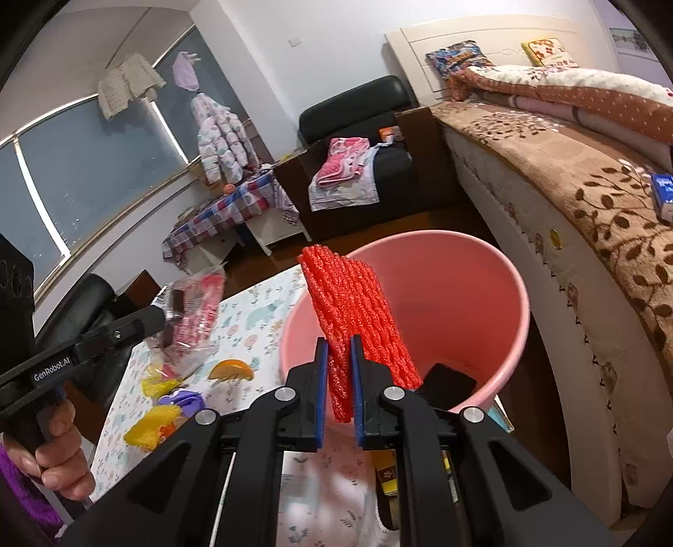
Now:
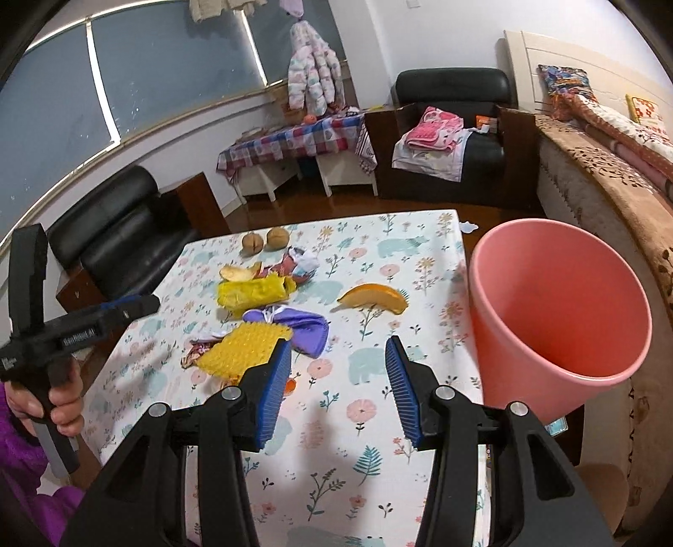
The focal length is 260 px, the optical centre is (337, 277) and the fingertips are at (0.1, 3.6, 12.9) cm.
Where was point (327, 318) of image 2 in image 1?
[209, 392]
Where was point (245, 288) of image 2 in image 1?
[154, 382]
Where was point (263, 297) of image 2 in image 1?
[164, 386]
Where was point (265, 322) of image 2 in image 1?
[166, 405]
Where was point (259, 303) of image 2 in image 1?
[166, 391]
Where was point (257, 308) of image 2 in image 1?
[166, 394]
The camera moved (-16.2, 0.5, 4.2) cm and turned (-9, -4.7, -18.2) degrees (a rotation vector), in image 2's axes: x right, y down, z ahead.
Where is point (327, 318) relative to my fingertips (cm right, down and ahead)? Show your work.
Match in image 1: (209, 392)
Lens distortion: too large to triangulate
Estimated depth ≈ 27.0 cm
Right of the camera = (x - centre x) × depth / focal length = (327 - 337) × 27.0 / 260 = -1.0 cm
Down from the camera = (y - centre y) × depth / focal length = (318 - 277) × 27.0 / 260 = 4.3 cm
Offset = (right, down, depth) - fingertips = (-1.0, 4.3, 27.0) - (0.1, 3.6, 12.9) = (-1.1, 0.7, 14.1) cm
Is that point where the fingertips would close? no
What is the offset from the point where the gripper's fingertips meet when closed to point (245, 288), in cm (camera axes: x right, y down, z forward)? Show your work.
Match in image 1: (154, 382)
Lens distortion: too large to triangulate
Estimated depth ≈ 27.2 cm
Right of the camera ≈ -10.1 cm
Down from the camera ≈ 1.2 cm
Offset = (right, down, depth) - fingertips = (-10.1, 1.2, 27.2) - (0.1, 3.6, 12.9) = (-10.2, -2.4, 14.3) cm
Is that point where the fingertips would close? no
